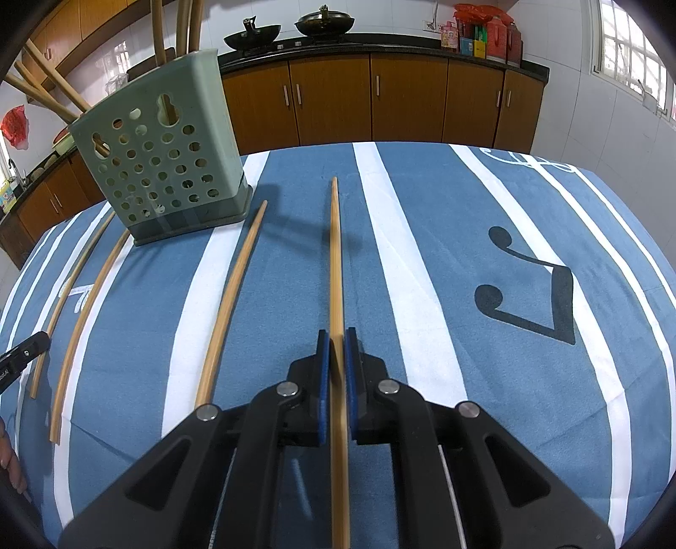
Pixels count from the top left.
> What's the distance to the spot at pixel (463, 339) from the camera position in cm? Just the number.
12.6
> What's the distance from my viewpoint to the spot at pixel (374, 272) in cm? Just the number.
16.0
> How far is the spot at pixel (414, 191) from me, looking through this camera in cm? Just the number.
21.8
